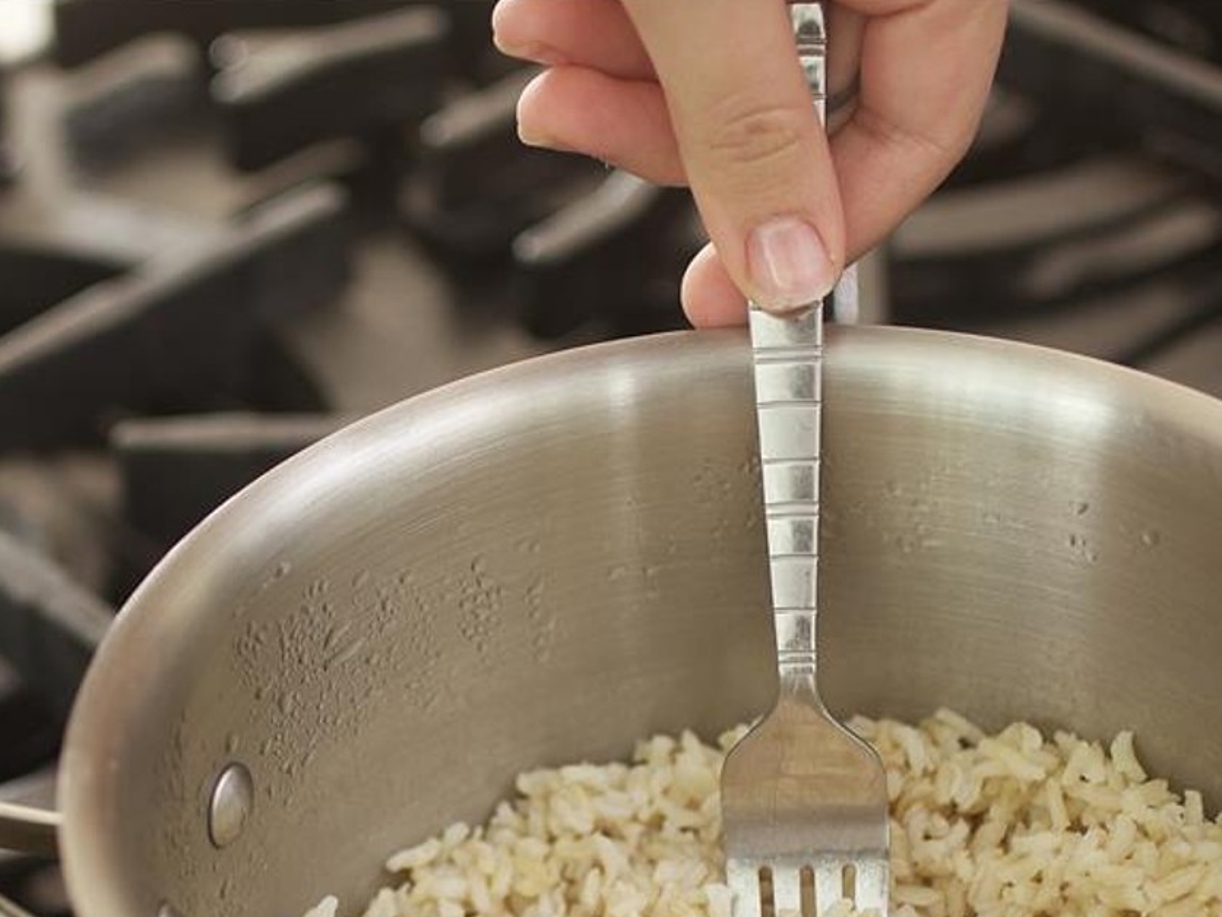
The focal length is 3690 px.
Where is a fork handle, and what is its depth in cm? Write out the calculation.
Position in the image: (795, 427)
Edges: (790, 682), (801, 2)
Span in the image = sqrt((801 - 790)**2 + (682 - 2)**2) = 680 px
True span ~ 10.4 cm
Distance = focal length * true span / span in the image = 3690 * 10.4 / 680 = 56.4 cm
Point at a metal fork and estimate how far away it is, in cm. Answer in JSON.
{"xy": [798, 745], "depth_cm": 59.0}
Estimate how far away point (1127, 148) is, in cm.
76.8
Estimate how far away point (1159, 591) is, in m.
0.571
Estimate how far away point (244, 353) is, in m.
0.735
